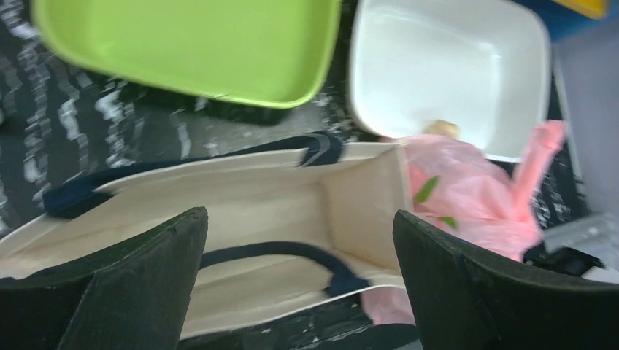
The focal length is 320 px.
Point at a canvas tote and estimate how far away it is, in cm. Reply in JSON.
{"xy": [301, 196], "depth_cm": 50.7}
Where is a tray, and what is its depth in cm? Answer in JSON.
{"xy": [241, 51], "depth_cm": 49.0}
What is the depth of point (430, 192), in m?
0.38
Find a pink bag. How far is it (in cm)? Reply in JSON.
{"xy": [478, 197], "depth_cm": 36.4}
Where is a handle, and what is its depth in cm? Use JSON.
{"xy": [69, 200], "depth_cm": 20.9}
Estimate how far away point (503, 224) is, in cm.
33.5
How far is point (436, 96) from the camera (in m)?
0.58
